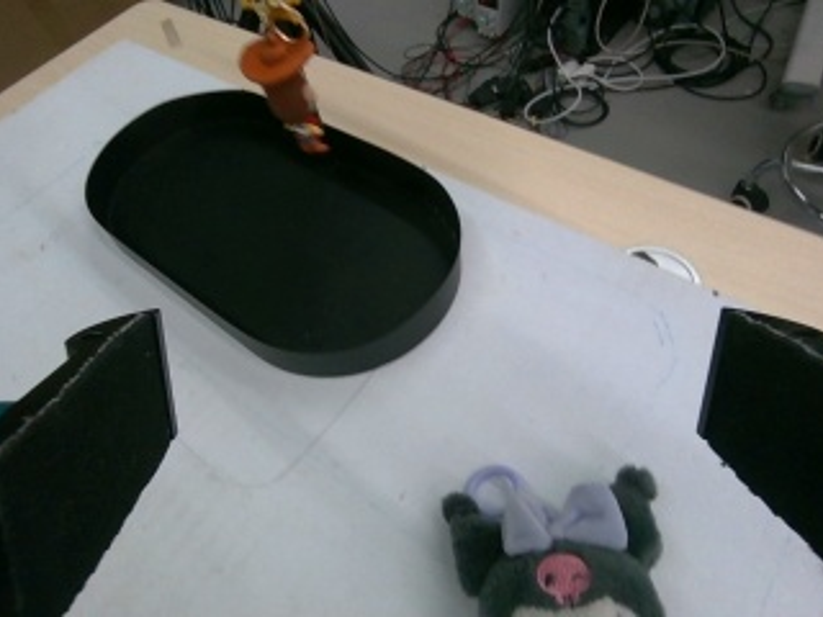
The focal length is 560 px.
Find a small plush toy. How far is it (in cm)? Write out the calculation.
Position in the image: (554, 561)
Opposite edges: (453, 541), (659, 541)
Apparent span = 659 - 453 = 206 px
Actual span ≈ 8.0 cm
Depth = focal length * actual span / apparent span = 560 * 8.0 / 206 = 21.7 cm
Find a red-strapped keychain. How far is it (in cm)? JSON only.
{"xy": [273, 57], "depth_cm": 28.3}
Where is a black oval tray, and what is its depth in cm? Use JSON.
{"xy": [302, 240], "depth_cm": 37.6}
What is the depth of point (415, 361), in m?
0.314
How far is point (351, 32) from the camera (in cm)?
168.1
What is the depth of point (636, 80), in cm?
133.2
